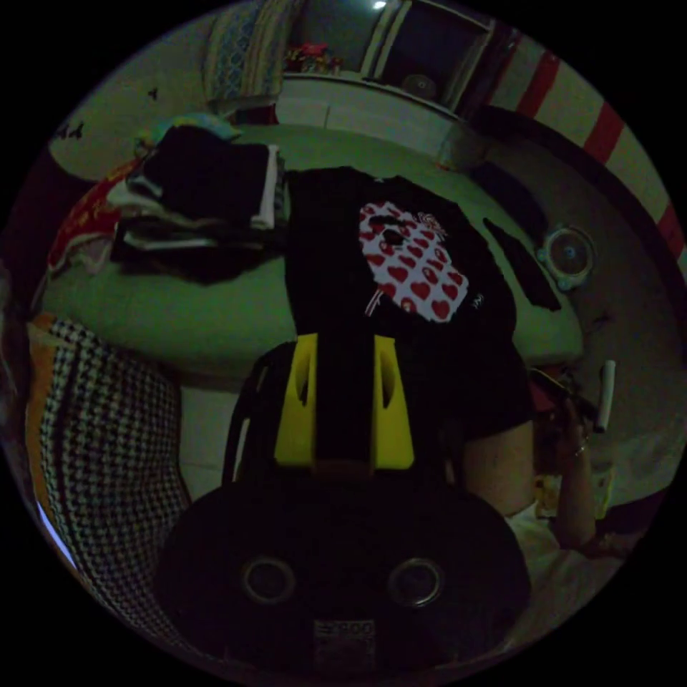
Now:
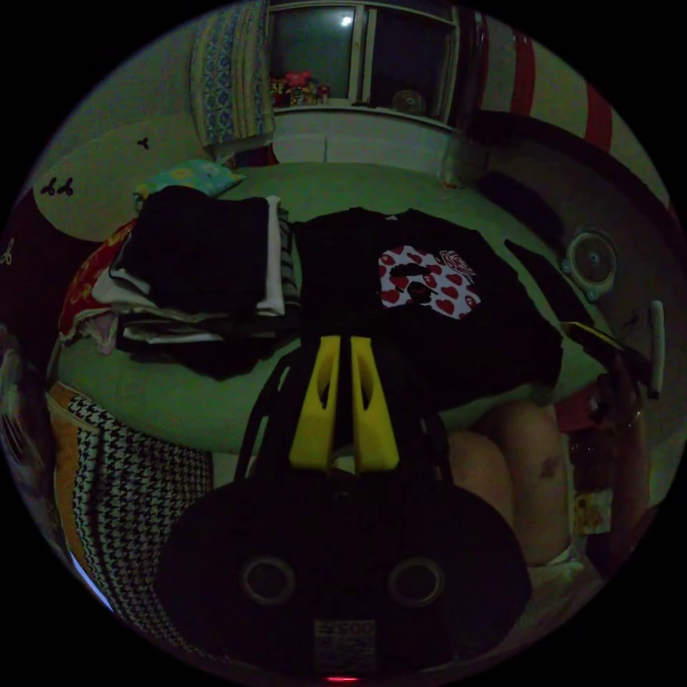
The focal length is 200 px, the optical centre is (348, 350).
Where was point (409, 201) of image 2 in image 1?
[399, 170]
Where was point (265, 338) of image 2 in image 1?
[253, 249]
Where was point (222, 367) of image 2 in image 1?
[209, 274]
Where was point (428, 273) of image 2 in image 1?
[403, 226]
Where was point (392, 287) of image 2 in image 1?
[369, 230]
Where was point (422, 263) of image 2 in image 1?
[400, 218]
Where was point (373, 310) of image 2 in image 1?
[349, 243]
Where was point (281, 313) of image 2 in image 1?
[271, 227]
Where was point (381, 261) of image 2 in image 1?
[363, 210]
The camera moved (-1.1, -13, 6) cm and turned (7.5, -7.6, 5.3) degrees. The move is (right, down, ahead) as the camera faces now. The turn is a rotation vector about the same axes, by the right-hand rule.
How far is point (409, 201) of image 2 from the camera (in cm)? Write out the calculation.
In image 1: (399, 170)
Lens distortion: too large to triangulate
Estimated depth: about 89.2 cm
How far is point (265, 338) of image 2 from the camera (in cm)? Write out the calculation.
In image 1: (253, 249)
Lens distortion: too large to triangulate
Estimated depth: about 40.0 cm
